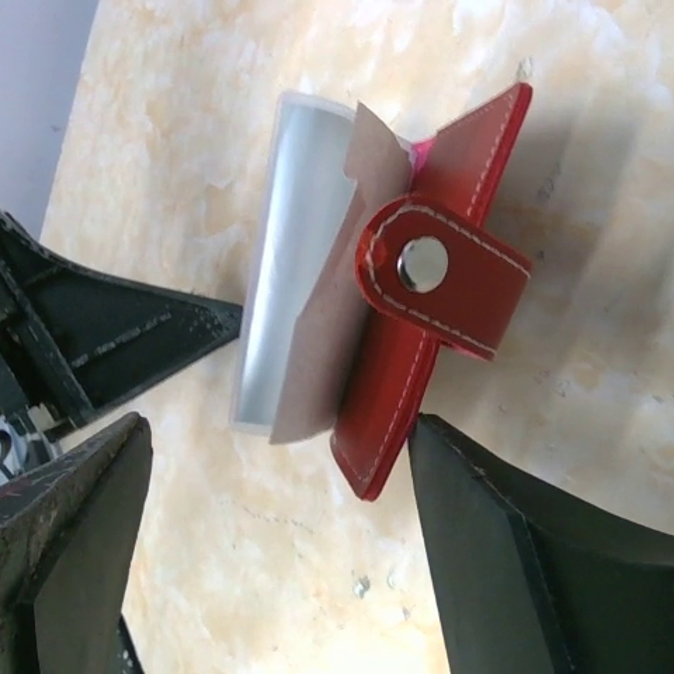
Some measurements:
Query: Determine how far the end effector tips are from the shiny metal snap.
Result: 0.052m, roughly.
